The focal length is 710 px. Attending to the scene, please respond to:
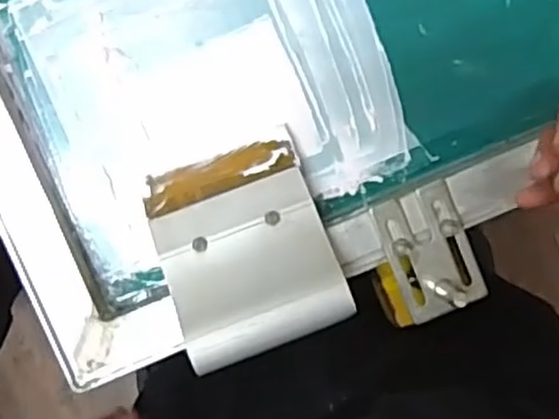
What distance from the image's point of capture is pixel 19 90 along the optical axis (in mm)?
440

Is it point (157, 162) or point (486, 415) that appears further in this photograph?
point (157, 162)

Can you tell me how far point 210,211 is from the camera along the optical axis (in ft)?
1.427

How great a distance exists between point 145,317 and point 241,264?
7.3cm

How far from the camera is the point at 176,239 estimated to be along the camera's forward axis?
42.8 cm

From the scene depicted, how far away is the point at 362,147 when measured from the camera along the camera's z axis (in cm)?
46.3

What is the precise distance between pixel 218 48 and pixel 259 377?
225 millimetres

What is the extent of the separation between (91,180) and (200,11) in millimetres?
128

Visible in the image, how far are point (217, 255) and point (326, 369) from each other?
103 millimetres

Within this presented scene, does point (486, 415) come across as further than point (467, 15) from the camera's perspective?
No

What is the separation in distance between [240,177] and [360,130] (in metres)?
0.086

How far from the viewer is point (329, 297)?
40.8 centimetres

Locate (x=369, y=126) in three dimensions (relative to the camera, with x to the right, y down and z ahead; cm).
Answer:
(5.8, -5.4, 46.2)

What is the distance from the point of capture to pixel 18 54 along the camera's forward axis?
442 millimetres

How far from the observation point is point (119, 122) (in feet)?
1.476

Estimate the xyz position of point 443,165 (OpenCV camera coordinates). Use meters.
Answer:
(0.108, -0.029, 0.468)

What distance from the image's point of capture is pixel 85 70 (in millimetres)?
442

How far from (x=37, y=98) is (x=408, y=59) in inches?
9.40

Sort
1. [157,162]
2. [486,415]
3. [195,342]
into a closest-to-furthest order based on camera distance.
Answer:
[486,415] < [195,342] < [157,162]

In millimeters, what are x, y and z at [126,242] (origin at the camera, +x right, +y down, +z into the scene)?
(-99, 22, 455)

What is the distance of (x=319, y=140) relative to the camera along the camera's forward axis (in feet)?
1.511

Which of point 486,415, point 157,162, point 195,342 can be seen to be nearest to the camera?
point 486,415
